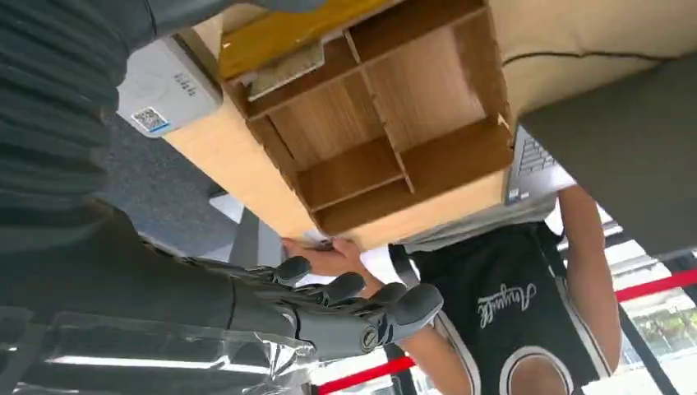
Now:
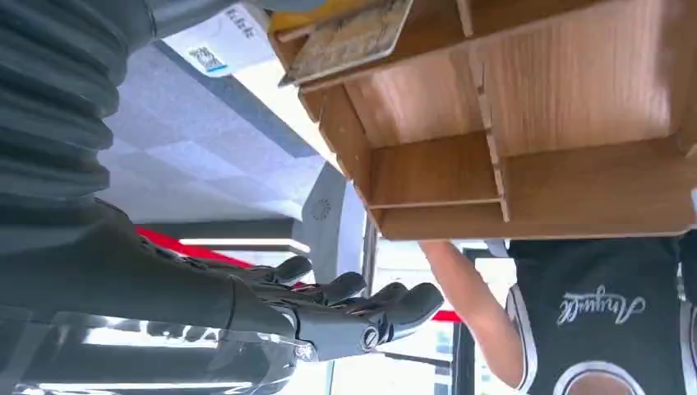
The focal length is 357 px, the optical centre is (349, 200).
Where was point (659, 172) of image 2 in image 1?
[488, 137]
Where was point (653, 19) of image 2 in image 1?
[452, 49]
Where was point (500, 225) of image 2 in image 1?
[410, 198]
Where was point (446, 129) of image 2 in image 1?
[353, 141]
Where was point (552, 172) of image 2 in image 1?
[430, 154]
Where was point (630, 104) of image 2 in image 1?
[458, 100]
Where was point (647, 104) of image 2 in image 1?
[467, 99]
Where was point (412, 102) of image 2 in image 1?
[325, 125]
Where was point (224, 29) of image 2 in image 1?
[170, 91]
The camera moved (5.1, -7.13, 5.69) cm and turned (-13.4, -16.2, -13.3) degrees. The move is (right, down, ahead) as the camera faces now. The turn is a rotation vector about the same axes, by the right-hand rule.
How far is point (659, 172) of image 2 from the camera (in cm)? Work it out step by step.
Match in image 1: (488, 137)
Lens distortion: small
With the camera's turn undone = (488, 137) rotated by (13.4, 16.2, 13.3) degrees = (664, 82)
Parallax in y = 82 - 172 = -90 px
Pixels from centre = 82 - 200 = -118 px
Depth = (focal length · move down - pixels from centre · move ahead) / parallax = (357 · (-7.13) - (-118) · 5.69) / (-90) = (-2545.41 - (-671.42)) / (-90) = -1873.99 / (-90) = 20.8 cm
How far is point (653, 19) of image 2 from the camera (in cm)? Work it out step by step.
Match in image 1: (452, 49)
Lens distortion: small
With the camera's turn undone = (452, 49) rotated by (13.4, 16.2, 13.3) degrees = (658, -47)
Parallax in y = -47 - 19 = -66 px
Pixels from centre = -47 - 200 = -247 px
Depth = (focal length · move down - pixels from centre · move ahead) / parallax = (357 · (-7.13) - (-247) · 5.69) / (-66) = (-2545.41 - (-1405.43)) / (-66) = -1139.98 / (-66) = 17.3 cm
